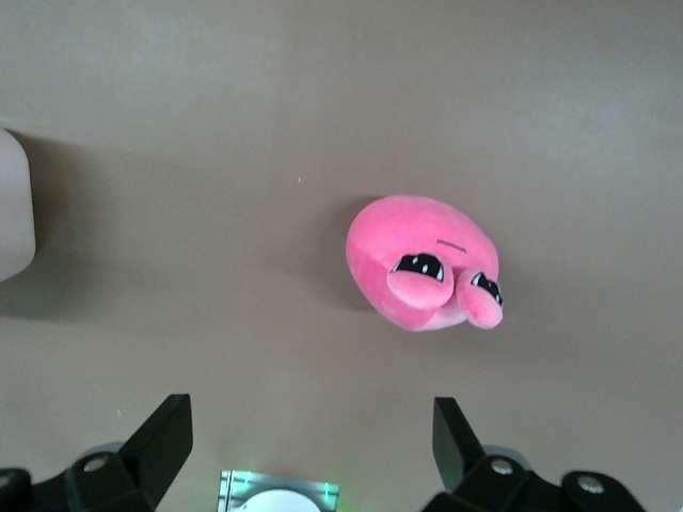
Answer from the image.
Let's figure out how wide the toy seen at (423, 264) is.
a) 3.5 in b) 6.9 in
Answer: b) 6.9 in
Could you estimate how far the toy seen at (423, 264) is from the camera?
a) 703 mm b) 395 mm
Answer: b) 395 mm
